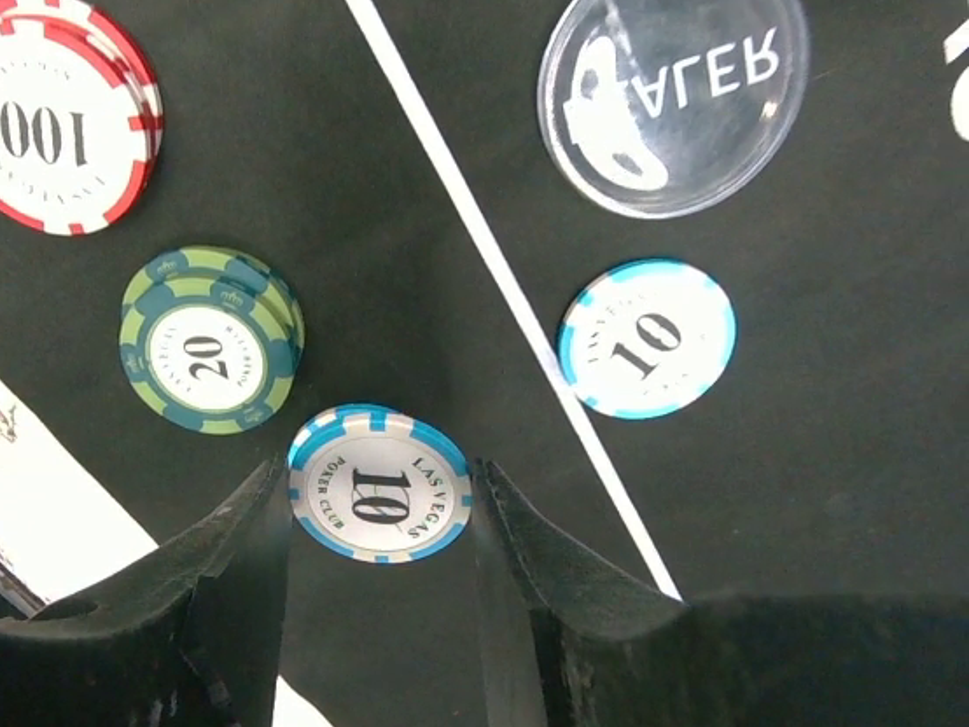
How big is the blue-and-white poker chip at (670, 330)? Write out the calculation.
True span ≈ 4.0 cm
Opposite edges: (562, 367), (731, 310)
Span in the image = √((731 - 562)² + (367 - 310)²) = 178 px
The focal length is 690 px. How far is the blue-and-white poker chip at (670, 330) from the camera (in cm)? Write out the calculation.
Distance from the camera = focal length · true span / span in the image = 690 · 4.0 / 178 = 15.5 cm
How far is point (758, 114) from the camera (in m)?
0.134
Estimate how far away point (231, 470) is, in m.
0.184
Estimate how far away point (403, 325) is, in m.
0.161
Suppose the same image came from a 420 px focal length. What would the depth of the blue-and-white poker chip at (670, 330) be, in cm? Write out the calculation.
Distance from the camera = focal length · true span / span in the image = 420 · 4.0 / 178 = 9.4 cm
